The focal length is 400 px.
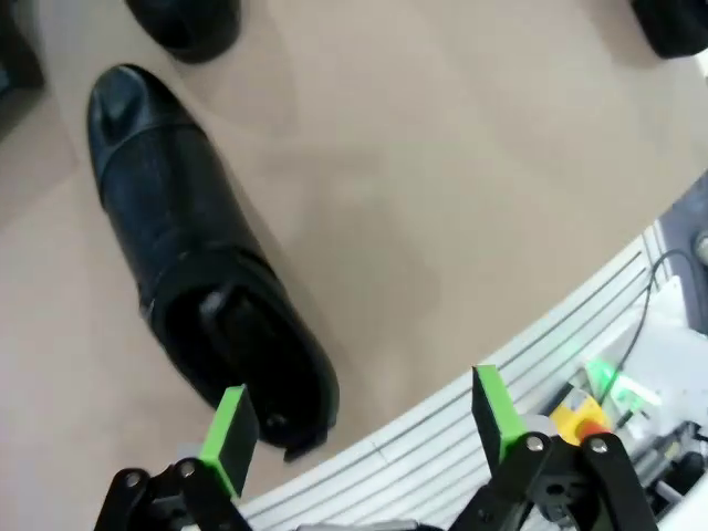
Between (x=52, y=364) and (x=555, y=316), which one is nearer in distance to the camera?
(x=52, y=364)

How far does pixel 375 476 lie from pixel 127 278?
1.260 ft

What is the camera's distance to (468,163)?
0.952 feet

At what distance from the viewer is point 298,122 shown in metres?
0.265

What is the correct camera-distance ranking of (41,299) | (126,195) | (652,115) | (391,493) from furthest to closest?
1. (391,493)
2. (652,115)
3. (41,299)
4. (126,195)

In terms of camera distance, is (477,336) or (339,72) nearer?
(339,72)

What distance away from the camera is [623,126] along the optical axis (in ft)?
1.030

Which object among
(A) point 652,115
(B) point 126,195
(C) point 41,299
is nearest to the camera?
(B) point 126,195

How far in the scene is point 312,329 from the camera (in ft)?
0.938

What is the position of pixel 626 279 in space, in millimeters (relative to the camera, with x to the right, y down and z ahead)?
(395, 10, 497)

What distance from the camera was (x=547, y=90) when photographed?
0.294 meters

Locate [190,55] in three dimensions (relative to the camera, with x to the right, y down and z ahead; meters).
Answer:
(-0.114, -0.148, 0.231)

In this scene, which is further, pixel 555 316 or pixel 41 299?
pixel 555 316

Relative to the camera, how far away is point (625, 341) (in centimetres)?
50.1

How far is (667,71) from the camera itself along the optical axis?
319mm

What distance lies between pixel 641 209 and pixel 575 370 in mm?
265

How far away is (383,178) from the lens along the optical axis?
0.920 ft

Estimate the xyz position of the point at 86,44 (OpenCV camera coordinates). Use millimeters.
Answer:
(-209, -176, 224)

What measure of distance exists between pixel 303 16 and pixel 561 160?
24.0cm

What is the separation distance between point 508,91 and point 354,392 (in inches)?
10.64

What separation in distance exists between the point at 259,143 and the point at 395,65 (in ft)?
0.380

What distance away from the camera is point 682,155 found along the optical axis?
33.4 cm

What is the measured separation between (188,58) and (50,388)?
0.922ft
